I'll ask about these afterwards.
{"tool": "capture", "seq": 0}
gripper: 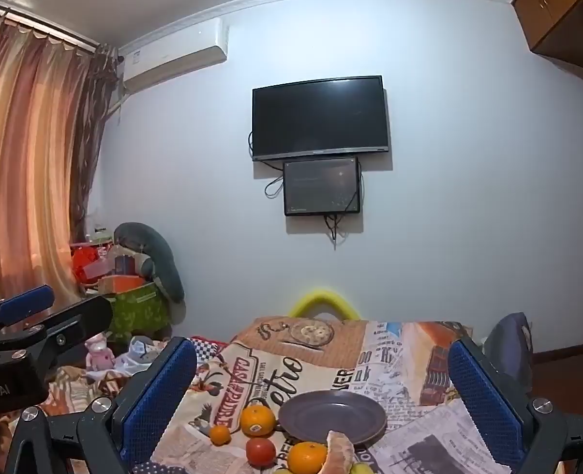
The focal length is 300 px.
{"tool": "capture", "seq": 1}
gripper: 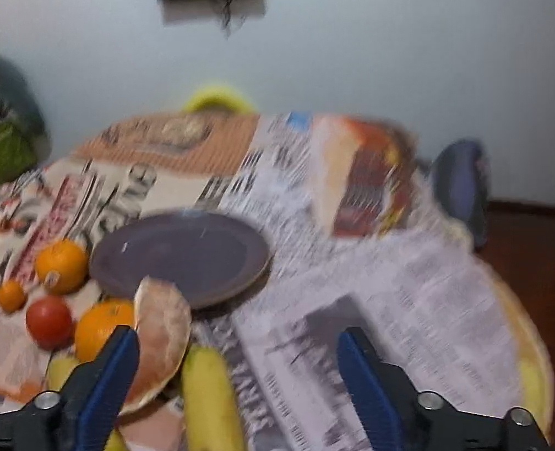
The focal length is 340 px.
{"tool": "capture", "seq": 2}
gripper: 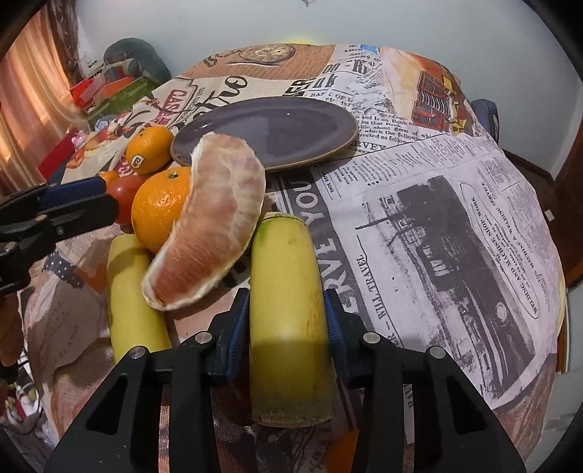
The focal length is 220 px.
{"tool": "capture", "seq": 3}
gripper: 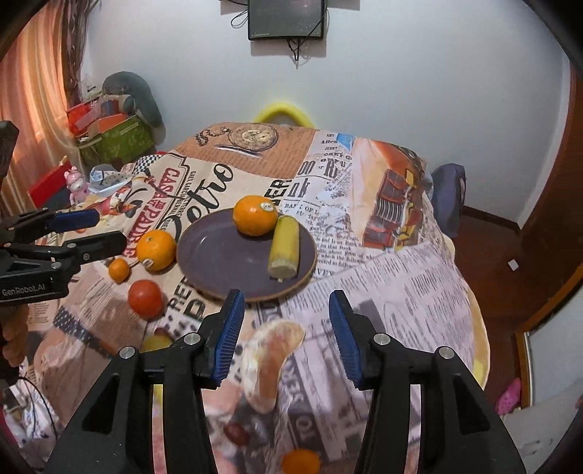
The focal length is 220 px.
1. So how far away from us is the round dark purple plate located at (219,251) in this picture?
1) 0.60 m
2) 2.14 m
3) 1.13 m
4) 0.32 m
4
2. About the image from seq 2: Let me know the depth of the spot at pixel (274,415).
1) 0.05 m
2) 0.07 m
2
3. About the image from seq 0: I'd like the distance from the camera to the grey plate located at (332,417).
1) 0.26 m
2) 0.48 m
2
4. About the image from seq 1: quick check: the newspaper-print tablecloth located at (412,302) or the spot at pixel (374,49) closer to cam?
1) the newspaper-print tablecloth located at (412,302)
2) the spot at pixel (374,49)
1
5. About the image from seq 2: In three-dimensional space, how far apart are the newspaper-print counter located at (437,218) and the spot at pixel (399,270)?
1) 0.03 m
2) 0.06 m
2
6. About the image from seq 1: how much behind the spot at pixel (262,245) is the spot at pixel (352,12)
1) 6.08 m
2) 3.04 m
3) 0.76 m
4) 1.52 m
3
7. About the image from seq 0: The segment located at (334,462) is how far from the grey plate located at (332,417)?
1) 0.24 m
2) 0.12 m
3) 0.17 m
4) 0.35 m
3
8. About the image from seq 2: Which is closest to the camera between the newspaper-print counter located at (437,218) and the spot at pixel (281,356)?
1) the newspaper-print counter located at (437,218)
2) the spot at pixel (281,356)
2
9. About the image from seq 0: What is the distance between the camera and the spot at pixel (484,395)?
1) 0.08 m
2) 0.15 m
1
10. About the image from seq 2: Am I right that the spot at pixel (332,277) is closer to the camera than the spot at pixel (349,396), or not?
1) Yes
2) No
2
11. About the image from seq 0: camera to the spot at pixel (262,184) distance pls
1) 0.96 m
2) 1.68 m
2
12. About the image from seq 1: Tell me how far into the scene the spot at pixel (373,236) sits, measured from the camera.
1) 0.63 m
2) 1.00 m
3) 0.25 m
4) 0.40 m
4
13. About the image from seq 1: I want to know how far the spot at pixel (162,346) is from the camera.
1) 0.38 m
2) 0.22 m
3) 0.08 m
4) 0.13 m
2
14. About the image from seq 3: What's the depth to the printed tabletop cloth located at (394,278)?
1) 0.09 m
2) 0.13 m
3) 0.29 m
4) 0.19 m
3
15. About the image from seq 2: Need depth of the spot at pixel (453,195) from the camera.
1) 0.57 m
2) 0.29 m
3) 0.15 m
3
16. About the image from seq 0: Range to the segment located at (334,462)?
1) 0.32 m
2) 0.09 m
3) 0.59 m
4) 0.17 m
1
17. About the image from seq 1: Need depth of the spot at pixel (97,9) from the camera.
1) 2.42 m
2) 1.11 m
2
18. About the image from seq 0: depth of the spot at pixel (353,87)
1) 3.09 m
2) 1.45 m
2
